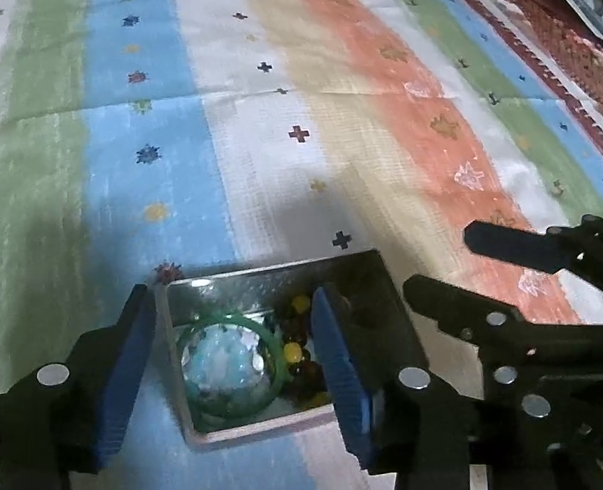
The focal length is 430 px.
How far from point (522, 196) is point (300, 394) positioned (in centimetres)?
34.5

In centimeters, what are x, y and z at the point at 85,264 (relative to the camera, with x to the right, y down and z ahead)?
(-15.7, 1.8, 28.6)

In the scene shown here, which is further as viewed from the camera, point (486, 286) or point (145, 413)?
point (486, 286)

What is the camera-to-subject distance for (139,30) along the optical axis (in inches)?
17.29

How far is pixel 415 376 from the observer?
87mm

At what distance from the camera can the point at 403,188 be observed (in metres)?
0.407

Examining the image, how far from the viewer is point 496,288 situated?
0.371m

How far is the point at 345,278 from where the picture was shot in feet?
0.980

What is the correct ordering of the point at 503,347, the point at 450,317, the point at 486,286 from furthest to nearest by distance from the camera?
the point at 486,286
the point at 450,317
the point at 503,347

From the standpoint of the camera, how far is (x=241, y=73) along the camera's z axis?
43.3 cm

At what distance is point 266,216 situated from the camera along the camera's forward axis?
351 mm

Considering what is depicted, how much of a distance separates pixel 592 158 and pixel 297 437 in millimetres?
591

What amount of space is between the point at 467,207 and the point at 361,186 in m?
0.120

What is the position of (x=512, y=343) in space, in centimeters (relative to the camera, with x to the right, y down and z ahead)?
(7.3, 3.5, 13.1)

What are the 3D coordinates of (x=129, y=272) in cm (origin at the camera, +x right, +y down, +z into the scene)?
(-12.5, 2.2, 29.5)

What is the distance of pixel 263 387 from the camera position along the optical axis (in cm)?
27.5

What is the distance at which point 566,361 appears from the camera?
12.2 cm

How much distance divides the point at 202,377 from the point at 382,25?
1.797ft

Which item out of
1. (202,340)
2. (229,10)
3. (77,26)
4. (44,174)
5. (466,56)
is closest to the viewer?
(202,340)

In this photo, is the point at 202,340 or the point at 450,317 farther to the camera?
the point at 202,340

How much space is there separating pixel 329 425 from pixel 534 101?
581 mm

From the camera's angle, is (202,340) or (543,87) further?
(543,87)

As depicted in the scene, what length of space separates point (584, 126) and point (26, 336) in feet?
2.626
